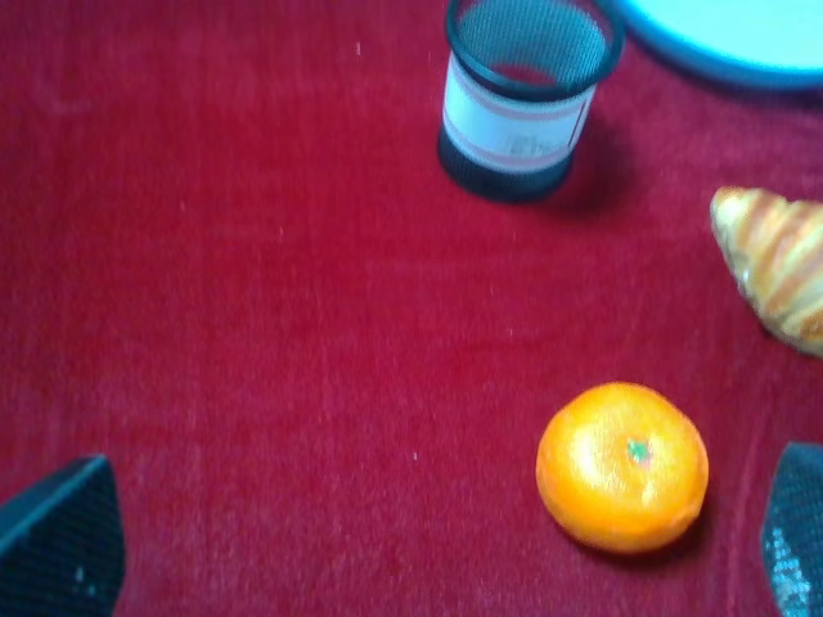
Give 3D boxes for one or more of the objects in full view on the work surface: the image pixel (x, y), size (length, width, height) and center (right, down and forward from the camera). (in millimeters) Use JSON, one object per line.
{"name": "orange tangerine", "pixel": [620, 468], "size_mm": [67, 66, 54], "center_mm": [89, 75, 348]}

